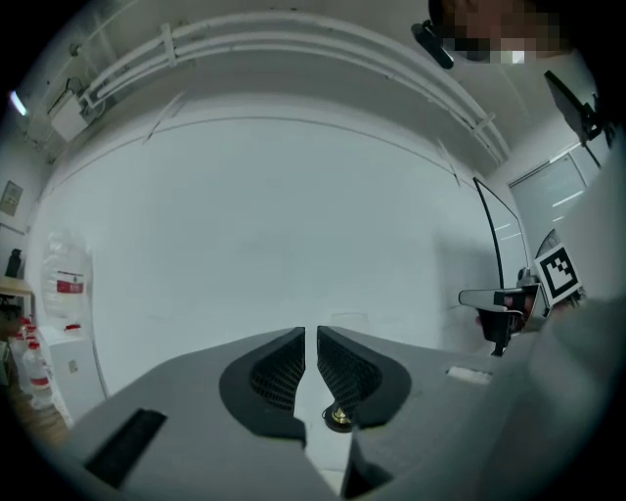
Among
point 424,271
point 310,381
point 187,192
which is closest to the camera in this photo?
point 310,381

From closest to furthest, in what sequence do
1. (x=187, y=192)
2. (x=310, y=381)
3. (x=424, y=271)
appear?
(x=310, y=381)
(x=187, y=192)
(x=424, y=271)

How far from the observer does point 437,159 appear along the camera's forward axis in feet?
3.325

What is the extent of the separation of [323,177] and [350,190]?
5.78 inches

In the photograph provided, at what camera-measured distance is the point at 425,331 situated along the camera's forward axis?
1.879 ft

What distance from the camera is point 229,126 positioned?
2.178 ft

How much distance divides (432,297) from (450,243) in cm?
41.7

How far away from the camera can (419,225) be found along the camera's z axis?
720 mm

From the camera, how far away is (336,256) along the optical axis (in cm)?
58.2

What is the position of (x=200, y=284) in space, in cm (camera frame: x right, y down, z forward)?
(-41.7, 12.8, 45.9)

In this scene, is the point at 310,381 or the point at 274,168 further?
the point at 274,168

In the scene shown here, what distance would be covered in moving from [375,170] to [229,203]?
0.779 m

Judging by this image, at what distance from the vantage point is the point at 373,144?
2.711 ft

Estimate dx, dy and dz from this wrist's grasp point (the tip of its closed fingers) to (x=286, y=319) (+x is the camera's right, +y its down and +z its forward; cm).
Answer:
(-10.4, 19.3, 37.7)

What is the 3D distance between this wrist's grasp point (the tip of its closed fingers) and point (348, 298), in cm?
47.7

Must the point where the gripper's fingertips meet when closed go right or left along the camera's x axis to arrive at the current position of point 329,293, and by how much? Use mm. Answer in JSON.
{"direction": "right", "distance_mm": 52}

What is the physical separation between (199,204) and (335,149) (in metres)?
0.758

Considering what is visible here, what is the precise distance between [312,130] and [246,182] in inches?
21.22

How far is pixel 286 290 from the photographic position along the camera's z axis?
1.688 feet

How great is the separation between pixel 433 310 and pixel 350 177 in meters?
0.820

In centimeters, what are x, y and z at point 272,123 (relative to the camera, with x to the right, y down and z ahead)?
(-24.8, -76.5, 71.9)

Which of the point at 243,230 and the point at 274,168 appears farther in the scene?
the point at 274,168

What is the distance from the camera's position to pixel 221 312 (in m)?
0.450

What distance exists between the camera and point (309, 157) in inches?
27.15

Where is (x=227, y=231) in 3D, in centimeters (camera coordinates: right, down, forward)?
(-33.4, -7.1, 52.6)

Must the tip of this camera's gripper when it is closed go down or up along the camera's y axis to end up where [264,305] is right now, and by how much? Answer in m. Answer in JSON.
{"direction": "down", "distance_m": 0.145}
